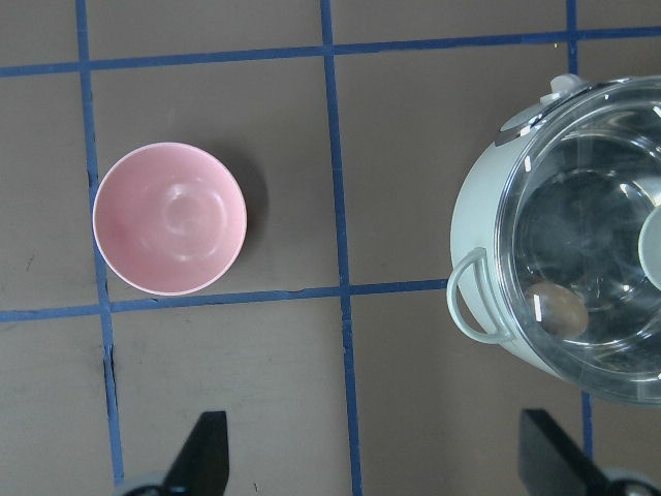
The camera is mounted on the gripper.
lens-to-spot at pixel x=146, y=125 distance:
470 mm
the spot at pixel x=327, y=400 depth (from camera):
483 mm
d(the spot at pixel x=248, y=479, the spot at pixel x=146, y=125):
370 mm
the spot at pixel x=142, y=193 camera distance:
451 mm
